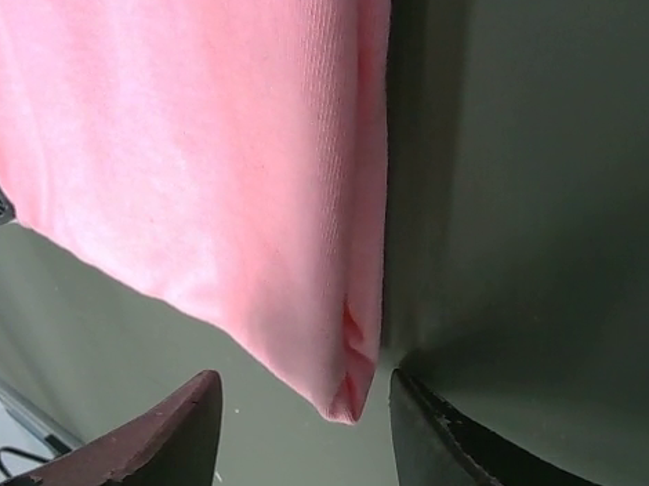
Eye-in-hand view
Prompt: Range to the pink cloth at [182, 123]?
Response: 131 mm

Prompt: Is the pink cloth at [182, 123] right of the gripper or left of it?
Response: left

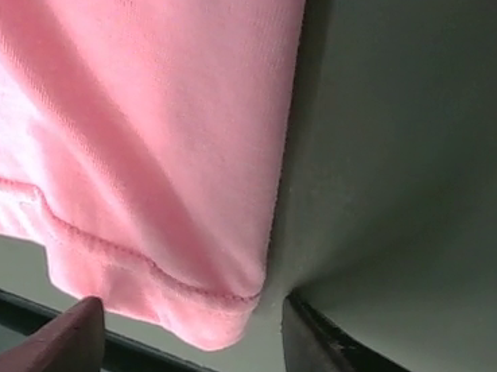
Prompt: Range to the pink cloth at [73, 69]?
Response: 117 mm

Prompt: Is the pink cloth at [73, 69] right of the gripper or left of it?
Response: left

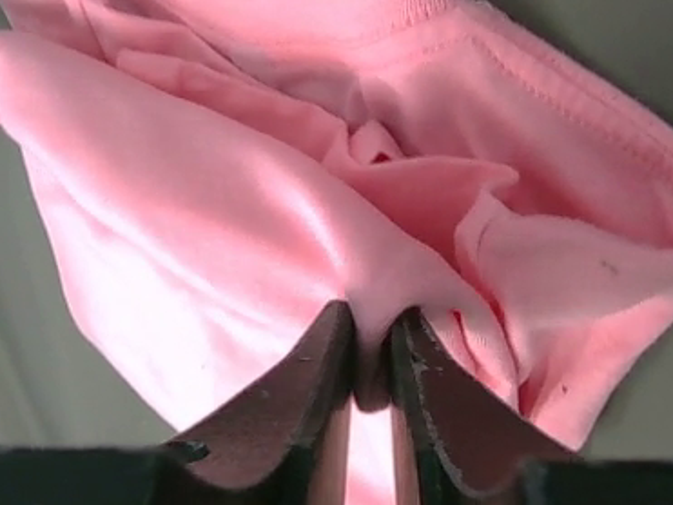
Prompt: Range to the pink cloth at [249, 160]?
Response: 163 mm

Prompt: Is the pink cloth at [249, 160] right of the gripper or left of it?
Response: left

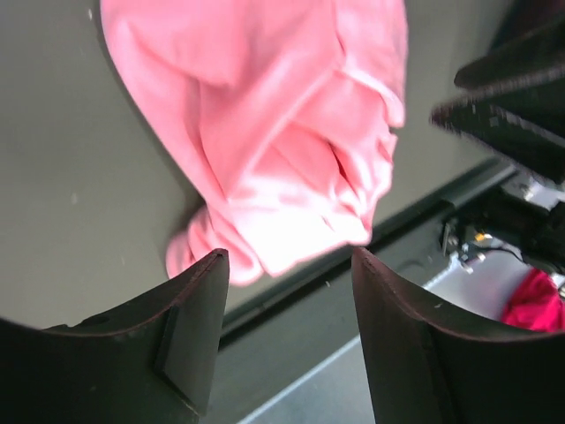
Prompt: Range to the pink cloth at [271, 97]?
Response: 181 mm

